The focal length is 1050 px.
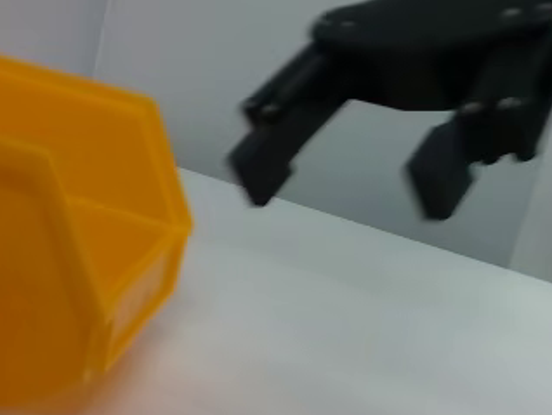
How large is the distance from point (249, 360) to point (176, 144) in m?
0.407

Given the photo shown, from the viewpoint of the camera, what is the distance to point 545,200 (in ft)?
8.169

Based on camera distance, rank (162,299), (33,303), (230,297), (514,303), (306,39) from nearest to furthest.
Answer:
(33,303)
(162,299)
(230,297)
(514,303)
(306,39)

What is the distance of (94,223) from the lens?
1.789ft

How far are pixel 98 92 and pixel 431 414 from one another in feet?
0.775

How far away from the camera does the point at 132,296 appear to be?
47.4 cm

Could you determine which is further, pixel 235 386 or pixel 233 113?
pixel 233 113

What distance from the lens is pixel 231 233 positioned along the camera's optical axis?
741 mm

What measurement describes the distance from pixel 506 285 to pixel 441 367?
18.5 centimetres

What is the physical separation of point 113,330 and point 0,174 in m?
0.083

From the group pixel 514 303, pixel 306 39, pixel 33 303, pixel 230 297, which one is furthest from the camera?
pixel 306 39

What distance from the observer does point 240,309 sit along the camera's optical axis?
61.7 cm

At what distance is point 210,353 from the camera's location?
21.78 inches

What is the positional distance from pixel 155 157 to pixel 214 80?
389 mm

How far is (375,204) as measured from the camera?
0.935 m

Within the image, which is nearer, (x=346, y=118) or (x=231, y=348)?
(x=231, y=348)

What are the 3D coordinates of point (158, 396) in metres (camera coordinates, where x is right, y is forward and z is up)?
(-0.054, 0.498, -0.088)

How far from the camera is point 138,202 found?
21.36 inches

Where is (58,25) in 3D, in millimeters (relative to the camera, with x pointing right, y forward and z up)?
(-170, 832, 143)

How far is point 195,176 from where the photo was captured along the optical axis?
2.805 feet

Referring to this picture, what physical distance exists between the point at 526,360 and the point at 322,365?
0.488ft

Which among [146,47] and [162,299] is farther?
[146,47]

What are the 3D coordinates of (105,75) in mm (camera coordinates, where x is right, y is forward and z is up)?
(-148, 923, 115)
